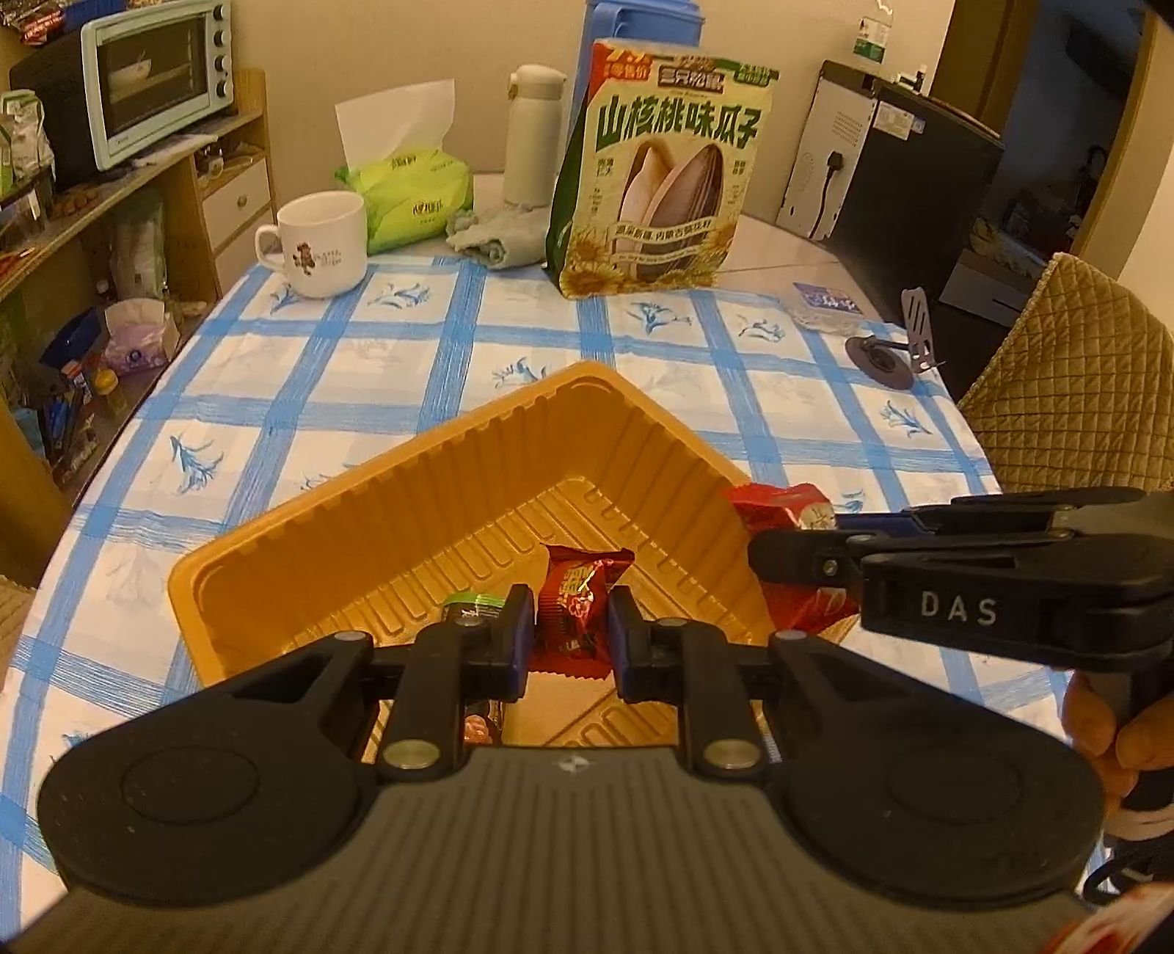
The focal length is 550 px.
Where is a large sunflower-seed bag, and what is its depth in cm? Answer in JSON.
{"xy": [657, 169], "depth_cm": 42.6}
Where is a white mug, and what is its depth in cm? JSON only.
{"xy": [321, 246], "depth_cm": 41.4}
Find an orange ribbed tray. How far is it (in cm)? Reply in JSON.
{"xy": [352, 514], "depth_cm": 25.1}
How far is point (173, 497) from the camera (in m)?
0.296
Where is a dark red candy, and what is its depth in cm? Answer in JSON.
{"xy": [580, 594], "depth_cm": 14.8}
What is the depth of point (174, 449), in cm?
32.1
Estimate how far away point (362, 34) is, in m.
0.820
